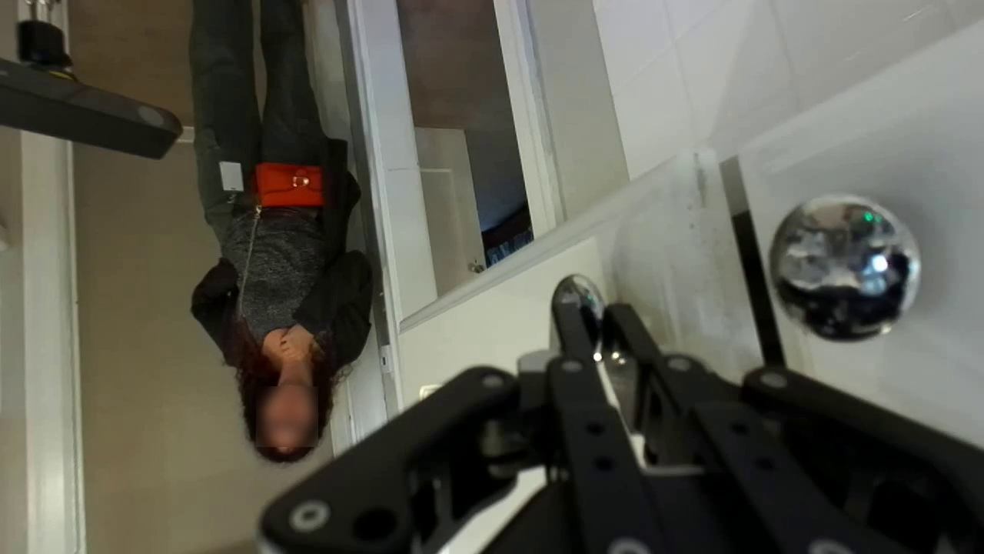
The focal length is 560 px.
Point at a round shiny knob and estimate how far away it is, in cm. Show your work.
Location: (846, 251)
Edges: (844, 195), (844, 340)
Apparent size = 340 - 195 = 145 px
True size ≈ 3.3 cm
Depth = focal length · true size / apparent size = 560 · 3.3 / 145 = 12.7 cm
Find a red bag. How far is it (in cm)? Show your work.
Location: (288, 183)
Edges: (289, 165), (289, 205)
Apparent size = 205 - 165 = 40 px
True size ≈ 11.8 cm
Depth = focal length · true size / apparent size = 560 · 11.8 / 40 = 165.2 cm
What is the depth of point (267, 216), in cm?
163.8
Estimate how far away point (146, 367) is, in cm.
260.6
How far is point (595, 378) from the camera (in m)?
0.12
